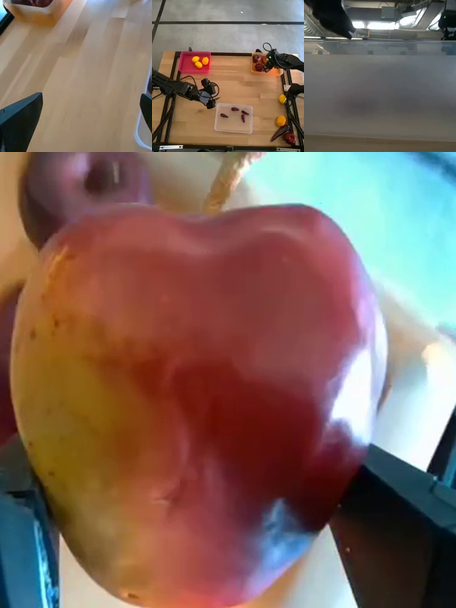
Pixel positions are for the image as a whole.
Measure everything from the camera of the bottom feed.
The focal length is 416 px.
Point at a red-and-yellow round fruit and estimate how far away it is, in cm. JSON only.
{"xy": [193, 392], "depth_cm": 6.5}
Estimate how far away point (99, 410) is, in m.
0.069
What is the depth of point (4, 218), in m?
0.246
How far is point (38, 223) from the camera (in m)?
0.183
